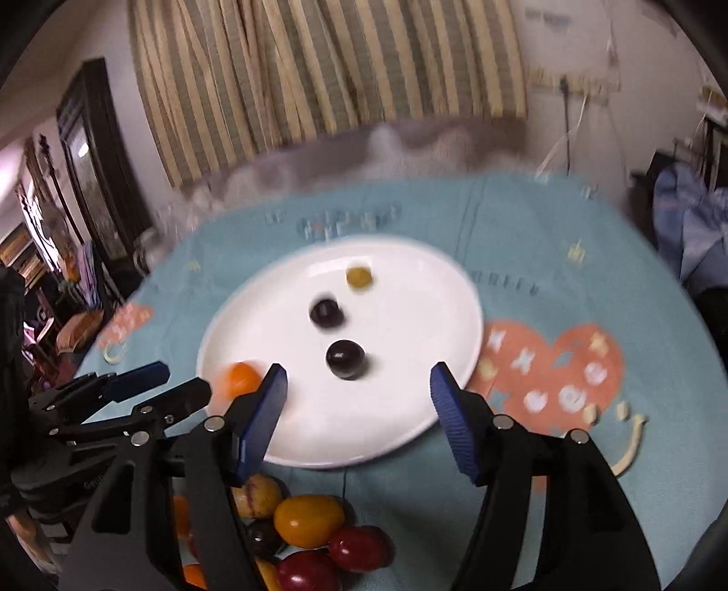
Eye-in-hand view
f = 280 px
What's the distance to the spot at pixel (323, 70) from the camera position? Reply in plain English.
In camera coordinates, the spot at pixel (323, 70) has a depth of 0.625 meters.
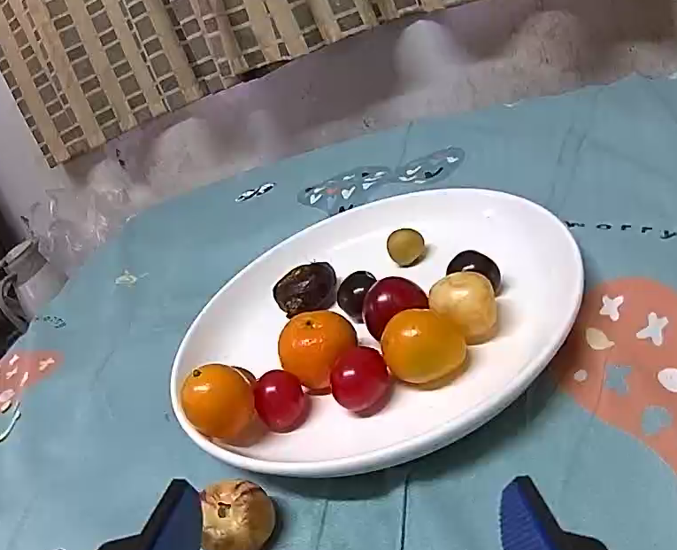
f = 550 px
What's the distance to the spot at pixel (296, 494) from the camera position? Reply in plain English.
In camera coordinates, the spot at pixel (296, 494) has a depth of 0.254 meters.
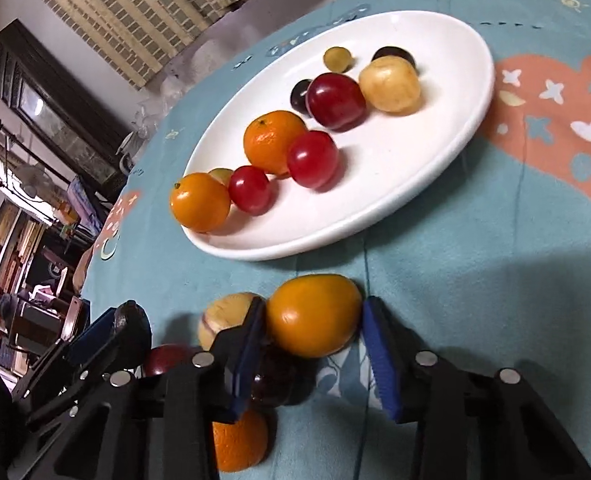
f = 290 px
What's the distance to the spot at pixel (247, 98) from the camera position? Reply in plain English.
In camera coordinates, the spot at pixel (247, 98) has a depth of 0.275 meters.
